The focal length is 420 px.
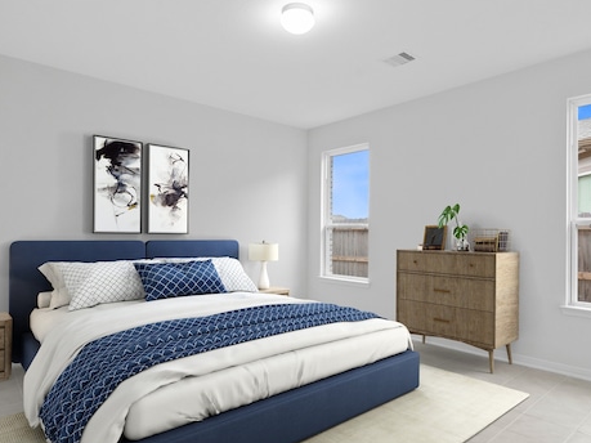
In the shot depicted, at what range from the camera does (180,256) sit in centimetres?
446

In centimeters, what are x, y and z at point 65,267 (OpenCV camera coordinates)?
(-187, 38, 353)

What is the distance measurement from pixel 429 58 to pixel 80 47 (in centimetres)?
281

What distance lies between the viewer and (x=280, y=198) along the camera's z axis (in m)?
5.58

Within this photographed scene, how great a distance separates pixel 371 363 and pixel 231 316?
0.96m

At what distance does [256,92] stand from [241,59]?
2.63 ft

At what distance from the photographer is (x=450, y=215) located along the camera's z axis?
4.06 metres

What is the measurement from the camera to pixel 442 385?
10.0 ft

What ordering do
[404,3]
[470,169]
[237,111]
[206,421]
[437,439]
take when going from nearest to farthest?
[206,421], [437,439], [404,3], [470,169], [237,111]

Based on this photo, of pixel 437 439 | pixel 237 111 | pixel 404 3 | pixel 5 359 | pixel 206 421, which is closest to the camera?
pixel 206 421

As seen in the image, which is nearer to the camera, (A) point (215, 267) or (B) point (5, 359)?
(B) point (5, 359)

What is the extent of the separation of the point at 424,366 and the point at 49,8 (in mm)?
3857

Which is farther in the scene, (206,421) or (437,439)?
(437,439)

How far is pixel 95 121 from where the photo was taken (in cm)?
412

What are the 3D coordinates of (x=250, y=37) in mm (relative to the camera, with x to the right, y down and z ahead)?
(-332, -1378, 3237)

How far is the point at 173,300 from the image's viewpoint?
10.8 feet

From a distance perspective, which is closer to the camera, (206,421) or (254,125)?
(206,421)

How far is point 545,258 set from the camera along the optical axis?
11.4ft

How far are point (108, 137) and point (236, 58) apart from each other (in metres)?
1.51

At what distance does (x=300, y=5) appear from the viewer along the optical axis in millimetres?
2741

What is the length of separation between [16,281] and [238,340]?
8.04ft

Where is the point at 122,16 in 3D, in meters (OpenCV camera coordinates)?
(-1.16, -1.38, 2.96)

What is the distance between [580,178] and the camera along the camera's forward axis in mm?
3350
